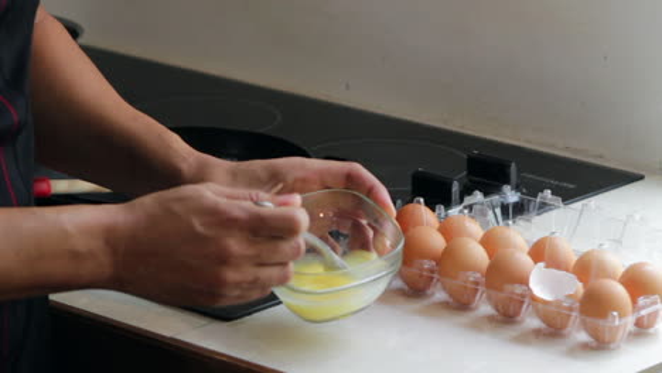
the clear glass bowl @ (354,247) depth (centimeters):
133
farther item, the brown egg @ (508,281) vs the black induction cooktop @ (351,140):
black induction cooktop
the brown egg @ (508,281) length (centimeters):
6
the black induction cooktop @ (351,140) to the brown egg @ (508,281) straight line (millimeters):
506
